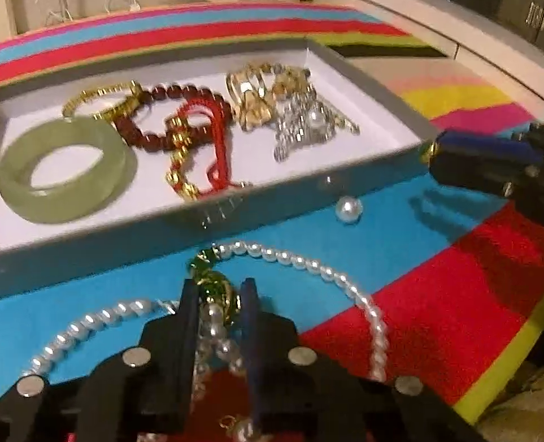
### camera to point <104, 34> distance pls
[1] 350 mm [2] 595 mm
1

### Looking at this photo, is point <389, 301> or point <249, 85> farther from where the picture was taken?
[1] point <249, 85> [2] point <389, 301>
1

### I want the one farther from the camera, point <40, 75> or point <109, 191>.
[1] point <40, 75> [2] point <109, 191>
1

